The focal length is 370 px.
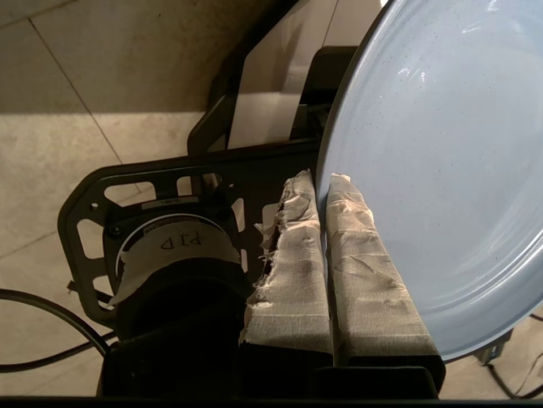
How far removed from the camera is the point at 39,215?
2.268 feet

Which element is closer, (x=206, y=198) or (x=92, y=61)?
(x=206, y=198)

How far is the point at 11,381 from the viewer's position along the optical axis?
84.7 cm

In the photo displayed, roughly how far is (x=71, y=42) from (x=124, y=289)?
1.748 feet

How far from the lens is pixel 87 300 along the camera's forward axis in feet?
0.966

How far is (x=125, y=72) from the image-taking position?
632mm

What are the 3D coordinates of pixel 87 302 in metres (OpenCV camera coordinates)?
(-0.145, 0.078, 0.294)

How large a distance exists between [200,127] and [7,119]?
34.8 cm

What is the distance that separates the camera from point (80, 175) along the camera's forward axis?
2.238ft

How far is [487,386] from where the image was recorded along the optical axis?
1.487 m

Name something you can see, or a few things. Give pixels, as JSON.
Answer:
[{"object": "dish", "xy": [486, 165]}]

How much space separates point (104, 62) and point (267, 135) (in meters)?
0.320

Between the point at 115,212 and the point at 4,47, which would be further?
the point at 4,47

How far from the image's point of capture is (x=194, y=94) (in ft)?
2.237

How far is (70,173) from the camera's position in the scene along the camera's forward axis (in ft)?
2.216

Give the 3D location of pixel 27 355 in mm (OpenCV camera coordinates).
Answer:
(-535, 332, 817)

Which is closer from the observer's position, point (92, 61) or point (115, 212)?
point (115, 212)

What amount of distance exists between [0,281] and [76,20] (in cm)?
51.2
